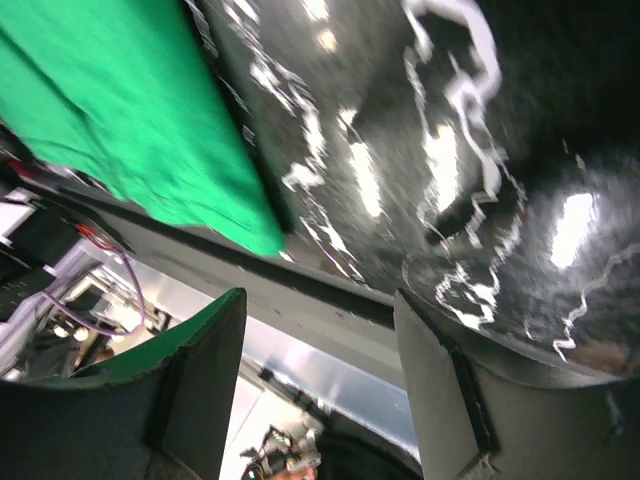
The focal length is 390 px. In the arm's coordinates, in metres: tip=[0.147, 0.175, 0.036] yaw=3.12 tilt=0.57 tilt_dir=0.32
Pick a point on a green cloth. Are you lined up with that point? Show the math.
Green cloth: at (110, 95)
Where the gripper would land: (358, 235)
Gap right in the image ≈ -0.115 m
Gap up in the image ≈ 0.030 m
Image right, in the arm's axes = (cos(yaw), sin(yaw)) = (cos(3.12), sin(3.12)) = (-1.000, 0.022)
Image up, in the arm's axes = (-sin(yaw), cos(yaw)) = (-0.022, -1.000)
Move = gap right · image right + gap up · image up = -0.115 · (-1.000, 0.022) + 0.030 · (-0.022, -1.000) = (0.114, -0.033) m
New position = tip + move = (0.147, 0.175) + (0.114, -0.033) = (0.261, 0.142) m
Distance to move = √(0.114² + (-0.033)²) = 0.119 m
Lined up (within 0.02 m)? 0.119 ≥ 0.02, so no
